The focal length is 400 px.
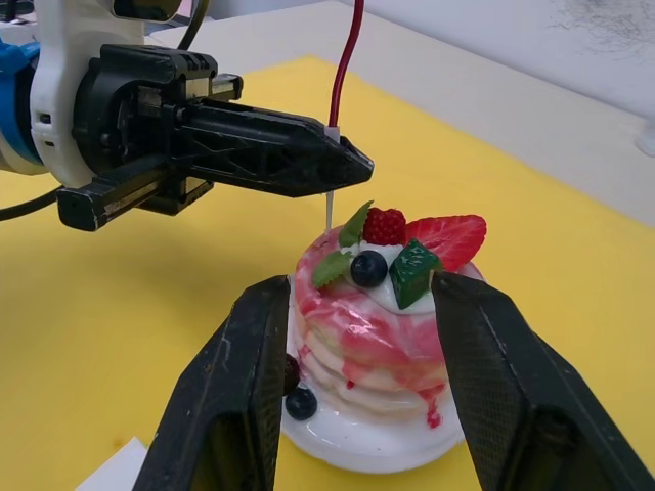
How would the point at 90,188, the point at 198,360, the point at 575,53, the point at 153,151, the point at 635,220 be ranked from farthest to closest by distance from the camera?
the point at 575,53 → the point at 635,220 → the point at 153,151 → the point at 90,188 → the point at 198,360

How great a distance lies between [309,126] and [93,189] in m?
0.075

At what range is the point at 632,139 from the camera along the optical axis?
469 mm

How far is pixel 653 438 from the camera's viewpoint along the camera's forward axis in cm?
20.0

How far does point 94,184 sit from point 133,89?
0.040 m

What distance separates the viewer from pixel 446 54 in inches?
24.41

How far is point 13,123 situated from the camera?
150mm

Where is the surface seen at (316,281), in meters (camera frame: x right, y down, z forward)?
(-0.005, 0.016, 0.161)

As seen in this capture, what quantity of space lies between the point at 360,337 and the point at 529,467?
92 mm

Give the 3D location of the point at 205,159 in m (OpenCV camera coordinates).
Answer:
(-0.047, -0.032, 0.150)

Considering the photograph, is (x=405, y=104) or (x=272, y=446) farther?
(x=405, y=104)

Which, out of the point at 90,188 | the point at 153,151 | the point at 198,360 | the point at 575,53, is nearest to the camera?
the point at 198,360

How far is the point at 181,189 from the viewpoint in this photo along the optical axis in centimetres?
16.1

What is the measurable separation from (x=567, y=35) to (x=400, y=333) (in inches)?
23.12

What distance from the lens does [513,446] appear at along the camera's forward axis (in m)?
0.061

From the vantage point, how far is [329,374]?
0.170m

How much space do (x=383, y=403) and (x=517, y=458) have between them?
11.1 cm

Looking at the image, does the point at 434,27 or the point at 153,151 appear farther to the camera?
the point at 434,27

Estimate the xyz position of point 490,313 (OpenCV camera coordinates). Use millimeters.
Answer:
(30, 13, 73)

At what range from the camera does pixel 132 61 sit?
0.140 metres

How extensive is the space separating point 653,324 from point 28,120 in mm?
355

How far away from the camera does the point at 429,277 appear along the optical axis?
0.152 metres
